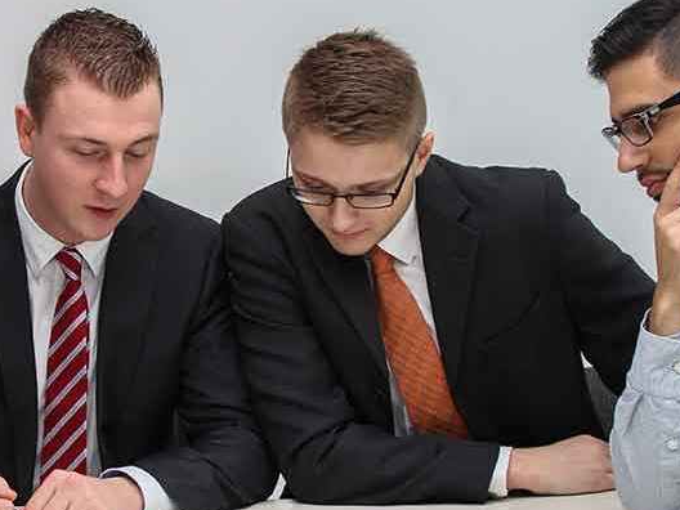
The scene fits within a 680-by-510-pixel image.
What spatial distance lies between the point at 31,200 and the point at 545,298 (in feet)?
2.91

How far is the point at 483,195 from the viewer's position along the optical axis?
8.32 feet

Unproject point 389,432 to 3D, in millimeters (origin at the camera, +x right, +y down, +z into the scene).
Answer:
(83, 297, 2494)

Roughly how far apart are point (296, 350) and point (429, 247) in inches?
11.1

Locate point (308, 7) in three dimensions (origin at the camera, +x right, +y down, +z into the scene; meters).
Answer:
(-0.07, -0.56, 3.32)

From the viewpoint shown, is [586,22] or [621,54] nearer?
[621,54]

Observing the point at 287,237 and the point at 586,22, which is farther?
the point at 586,22

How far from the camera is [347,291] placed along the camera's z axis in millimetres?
2466

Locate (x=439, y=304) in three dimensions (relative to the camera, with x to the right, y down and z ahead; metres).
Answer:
(0.17, 0.08, 2.48)

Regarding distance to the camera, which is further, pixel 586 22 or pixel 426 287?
pixel 586 22

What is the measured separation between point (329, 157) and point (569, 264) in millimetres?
473

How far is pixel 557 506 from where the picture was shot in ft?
7.31

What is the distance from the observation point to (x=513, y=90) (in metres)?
3.37

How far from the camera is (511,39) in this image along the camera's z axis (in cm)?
336

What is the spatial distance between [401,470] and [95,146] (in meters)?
0.70

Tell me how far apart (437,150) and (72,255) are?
1126mm

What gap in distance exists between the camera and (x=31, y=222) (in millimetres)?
2491

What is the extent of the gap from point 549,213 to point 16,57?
1405 mm

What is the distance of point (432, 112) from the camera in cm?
336

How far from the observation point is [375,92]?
234cm

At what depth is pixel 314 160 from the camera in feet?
7.64
